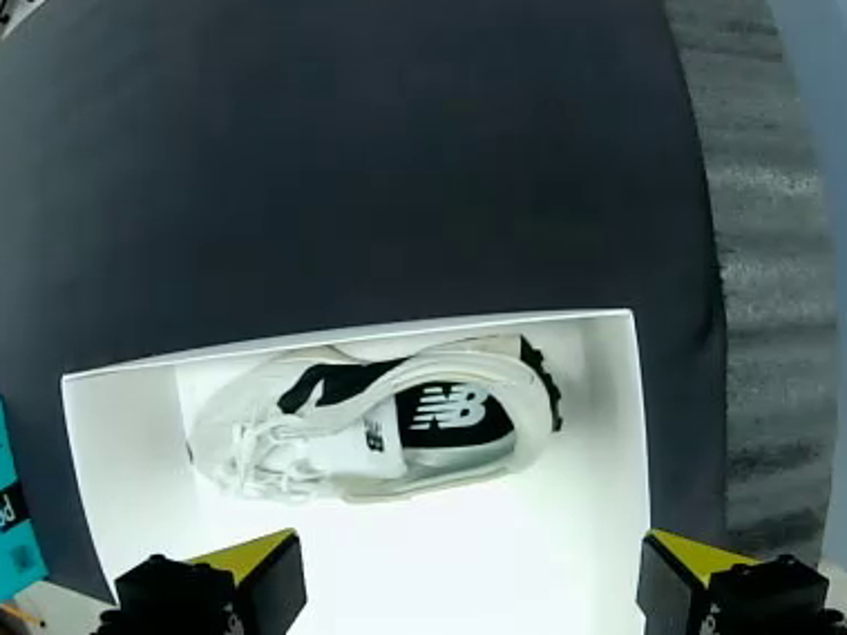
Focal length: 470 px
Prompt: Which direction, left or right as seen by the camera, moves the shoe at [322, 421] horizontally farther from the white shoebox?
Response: left

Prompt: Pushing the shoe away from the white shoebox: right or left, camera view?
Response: left

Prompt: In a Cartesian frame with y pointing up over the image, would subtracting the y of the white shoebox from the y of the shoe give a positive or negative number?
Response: positive

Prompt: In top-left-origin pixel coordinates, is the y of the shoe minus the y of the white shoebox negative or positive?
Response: negative

